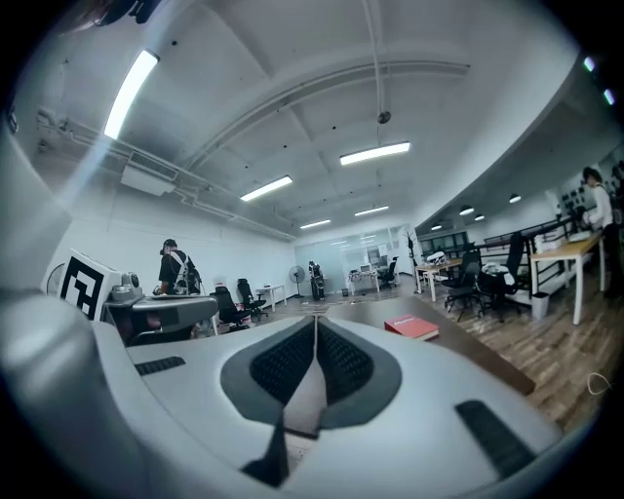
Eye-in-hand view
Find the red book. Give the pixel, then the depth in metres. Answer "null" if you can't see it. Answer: (x=412, y=329), 0.53 m
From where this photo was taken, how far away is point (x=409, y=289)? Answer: ~3.82 m
